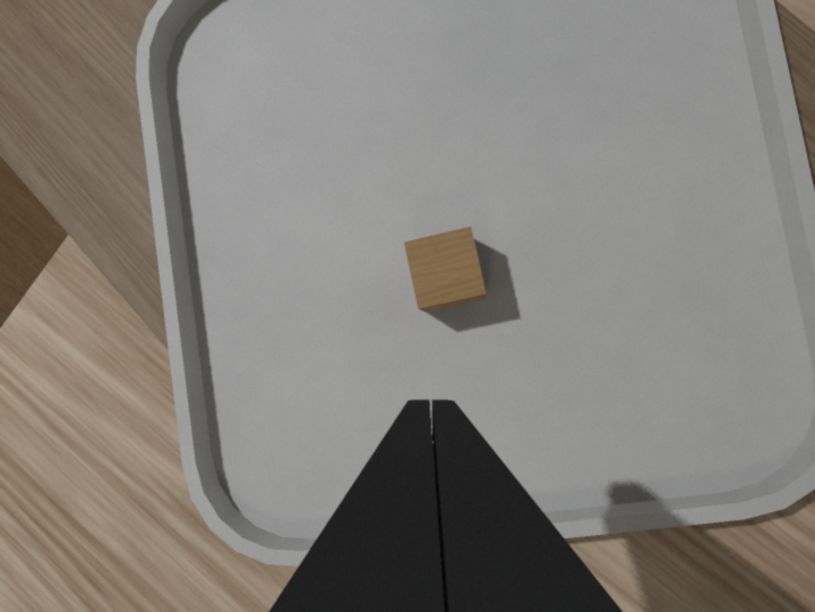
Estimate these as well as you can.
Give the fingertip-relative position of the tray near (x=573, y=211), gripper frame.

right: 75 mm, up: 8 mm and forward: 148 mm

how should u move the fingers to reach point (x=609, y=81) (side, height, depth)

right: 93 mm, up: 65 mm and forward: 178 mm

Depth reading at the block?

257 mm

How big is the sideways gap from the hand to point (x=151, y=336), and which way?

left: 148 mm

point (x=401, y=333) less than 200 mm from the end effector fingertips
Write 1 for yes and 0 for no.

1

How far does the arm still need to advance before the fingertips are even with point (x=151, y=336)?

147 mm

